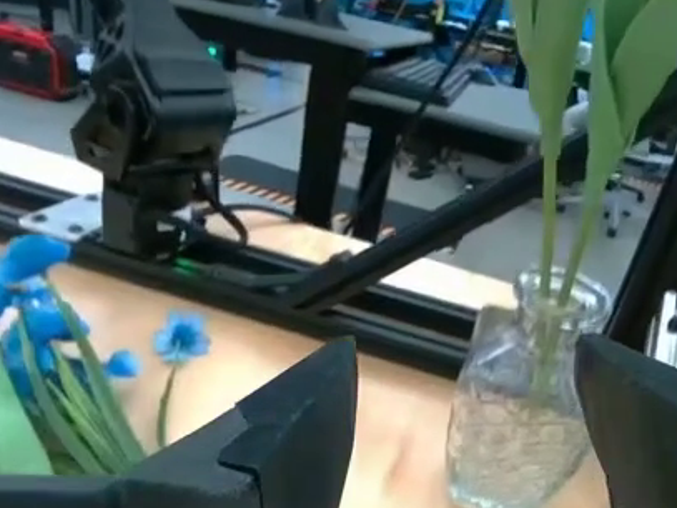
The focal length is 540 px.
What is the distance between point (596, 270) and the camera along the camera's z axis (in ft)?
8.559

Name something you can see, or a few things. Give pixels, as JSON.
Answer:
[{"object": "clear vase", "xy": [523, 410]}]

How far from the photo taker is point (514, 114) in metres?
1.001

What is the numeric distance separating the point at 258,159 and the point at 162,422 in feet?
10.054

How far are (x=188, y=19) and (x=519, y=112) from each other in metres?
0.620

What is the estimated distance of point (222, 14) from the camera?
946 mm

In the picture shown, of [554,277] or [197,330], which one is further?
[197,330]

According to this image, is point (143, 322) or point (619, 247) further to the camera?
point (619, 247)

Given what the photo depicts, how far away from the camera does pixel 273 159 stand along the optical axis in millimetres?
3319

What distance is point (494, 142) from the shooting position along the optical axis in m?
0.876

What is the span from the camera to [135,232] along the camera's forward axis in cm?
40.7

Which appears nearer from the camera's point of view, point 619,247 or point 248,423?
point 248,423

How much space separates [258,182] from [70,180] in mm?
2395

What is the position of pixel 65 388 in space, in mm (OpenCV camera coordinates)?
(-129, 65, 274)

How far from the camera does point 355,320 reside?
0.385 m

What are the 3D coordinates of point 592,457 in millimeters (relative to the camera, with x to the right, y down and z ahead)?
(158, 127, 313)

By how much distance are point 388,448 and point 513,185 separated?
0.167 meters

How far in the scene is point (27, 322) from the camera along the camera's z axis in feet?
0.928
